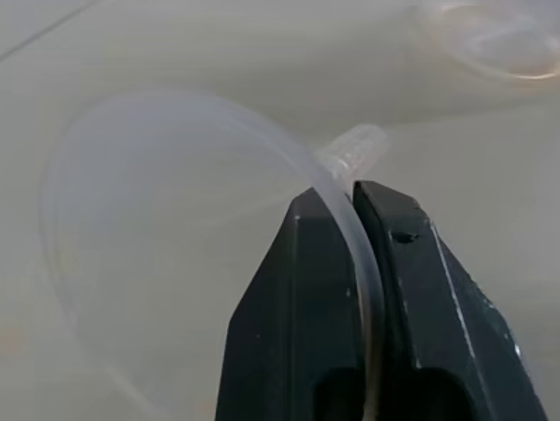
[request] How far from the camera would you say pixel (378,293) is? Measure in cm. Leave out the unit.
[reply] 6.9
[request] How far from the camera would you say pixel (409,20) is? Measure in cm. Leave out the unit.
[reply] 26.8
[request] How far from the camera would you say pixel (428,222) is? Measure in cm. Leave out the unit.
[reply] 7.7
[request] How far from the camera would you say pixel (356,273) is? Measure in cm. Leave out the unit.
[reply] 6.9
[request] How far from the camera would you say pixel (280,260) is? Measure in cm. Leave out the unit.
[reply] 7.3
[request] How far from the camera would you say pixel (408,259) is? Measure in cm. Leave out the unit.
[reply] 6.9
